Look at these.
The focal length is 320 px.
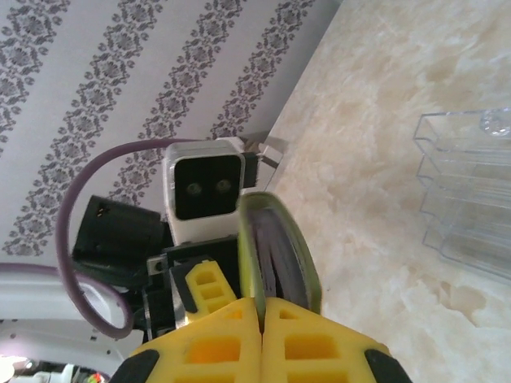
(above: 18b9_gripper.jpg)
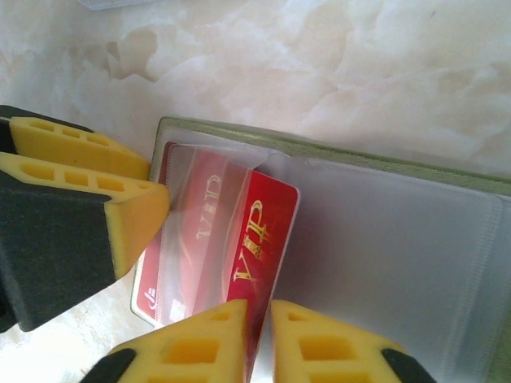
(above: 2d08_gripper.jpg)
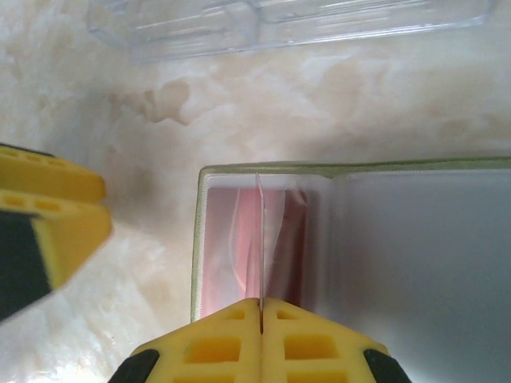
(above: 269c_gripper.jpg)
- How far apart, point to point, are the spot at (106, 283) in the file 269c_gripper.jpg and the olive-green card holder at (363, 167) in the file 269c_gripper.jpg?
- roughly 17.9 centimetres
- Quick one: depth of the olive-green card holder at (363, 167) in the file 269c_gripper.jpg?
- Looks like 13.4 centimetres.
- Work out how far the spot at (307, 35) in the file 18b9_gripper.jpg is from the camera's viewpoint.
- It's about 74.7 centimetres away.
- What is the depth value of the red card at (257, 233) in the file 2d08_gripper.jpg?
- It's 10.1 centimetres away.
